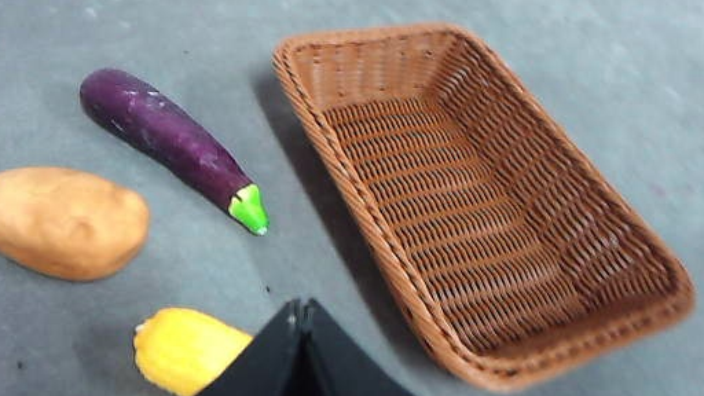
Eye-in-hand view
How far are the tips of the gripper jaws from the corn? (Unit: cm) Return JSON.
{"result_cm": 20.1}
